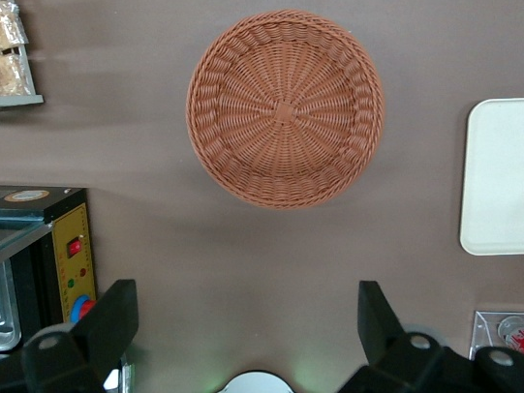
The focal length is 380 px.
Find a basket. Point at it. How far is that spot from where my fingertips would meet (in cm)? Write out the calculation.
Where the fingertips would meet: pixel (250, 286), depth ≈ 16.3 cm
Basket: pixel (286, 106), depth ≈ 59.5 cm
Ahead = object depth - fingertip depth = 59.5 - 16.3 = 43.2 cm
Right of the fingertips ≈ 2.4 cm
Down from the fingertips ≈ -14.5 cm
Distance = √(ahead² + right² + down²) = √(43.2² + 2.4² + (-14.5)²) = 45.6 cm
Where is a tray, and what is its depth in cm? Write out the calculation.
Position in the image: (520, 136)
Edge pixels: (523, 99), (523, 253)
Span in the image = 253 - 99 = 154 px
Actual span ≈ 26.4 cm
Distance from the camera = focal length · actual span / span in the image = 380 · 26.4 / 154 = 65.1 cm
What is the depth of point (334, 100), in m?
0.59
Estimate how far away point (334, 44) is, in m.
0.54
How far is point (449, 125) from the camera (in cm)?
60.4
